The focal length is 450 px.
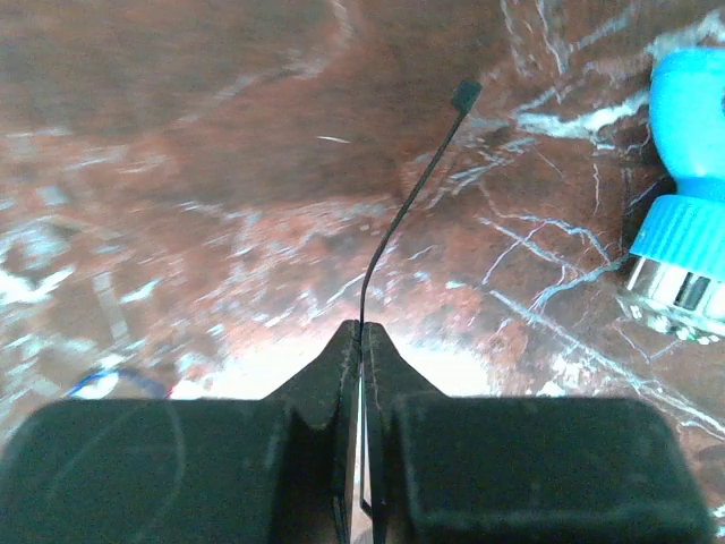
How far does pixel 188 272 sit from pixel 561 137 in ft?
0.51

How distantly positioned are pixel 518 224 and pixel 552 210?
0.01m

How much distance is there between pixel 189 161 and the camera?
17.0 centimetres

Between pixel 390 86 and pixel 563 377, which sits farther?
pixel 563 377

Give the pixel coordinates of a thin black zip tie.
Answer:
(402, 215)

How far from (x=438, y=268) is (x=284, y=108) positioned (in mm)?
83

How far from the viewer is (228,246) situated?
0.18 metres

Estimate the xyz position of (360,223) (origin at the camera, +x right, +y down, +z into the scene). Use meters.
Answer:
(-0.002, -0.020, 0.173)

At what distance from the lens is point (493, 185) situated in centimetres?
16.2

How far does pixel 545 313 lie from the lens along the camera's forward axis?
179mm

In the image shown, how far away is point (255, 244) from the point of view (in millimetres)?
180

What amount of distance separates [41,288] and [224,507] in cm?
21.8

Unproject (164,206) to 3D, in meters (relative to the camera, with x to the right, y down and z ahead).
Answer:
(-0.081, -0.028, 0.178)

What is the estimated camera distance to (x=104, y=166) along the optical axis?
6.85 inches

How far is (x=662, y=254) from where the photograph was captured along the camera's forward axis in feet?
0.45

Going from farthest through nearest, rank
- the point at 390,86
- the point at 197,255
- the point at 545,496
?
the point at 197,255, the point at 390,86, the point at 545,496

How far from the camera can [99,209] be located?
7.13 inches

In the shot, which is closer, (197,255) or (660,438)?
(660,438)
